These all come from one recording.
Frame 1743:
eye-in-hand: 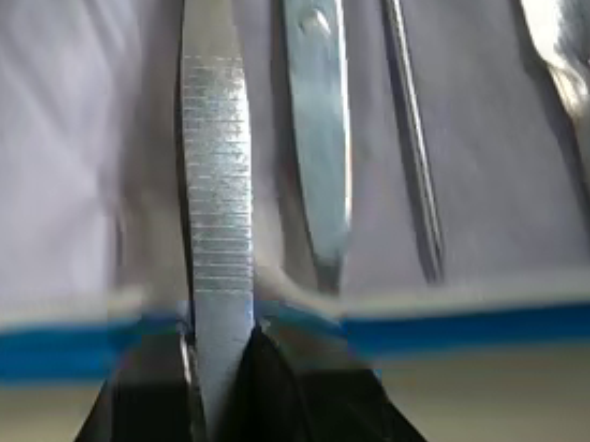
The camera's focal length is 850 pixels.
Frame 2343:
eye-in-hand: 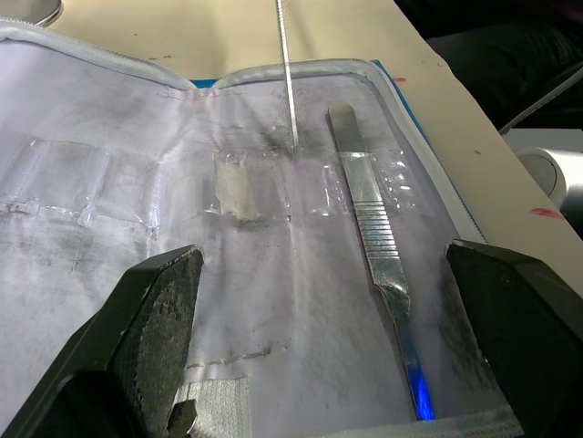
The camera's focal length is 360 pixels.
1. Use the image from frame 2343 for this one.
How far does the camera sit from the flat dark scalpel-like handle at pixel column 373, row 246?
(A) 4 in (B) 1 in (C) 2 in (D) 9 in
A
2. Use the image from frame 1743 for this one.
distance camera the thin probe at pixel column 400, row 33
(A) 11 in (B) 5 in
B
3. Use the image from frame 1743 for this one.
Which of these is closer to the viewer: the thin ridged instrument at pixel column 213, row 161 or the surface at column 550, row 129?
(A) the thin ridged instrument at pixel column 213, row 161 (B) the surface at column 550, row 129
A
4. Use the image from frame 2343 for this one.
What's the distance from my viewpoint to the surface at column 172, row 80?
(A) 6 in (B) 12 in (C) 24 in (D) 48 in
A
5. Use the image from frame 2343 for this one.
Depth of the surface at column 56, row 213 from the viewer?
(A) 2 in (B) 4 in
B
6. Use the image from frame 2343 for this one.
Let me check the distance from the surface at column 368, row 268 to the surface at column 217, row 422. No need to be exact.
2 in.
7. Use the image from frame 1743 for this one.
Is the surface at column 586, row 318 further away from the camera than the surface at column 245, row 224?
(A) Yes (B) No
A
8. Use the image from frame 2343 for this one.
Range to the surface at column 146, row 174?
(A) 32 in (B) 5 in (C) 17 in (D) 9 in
B
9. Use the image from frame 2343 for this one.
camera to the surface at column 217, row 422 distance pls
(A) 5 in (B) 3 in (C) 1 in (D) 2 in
B
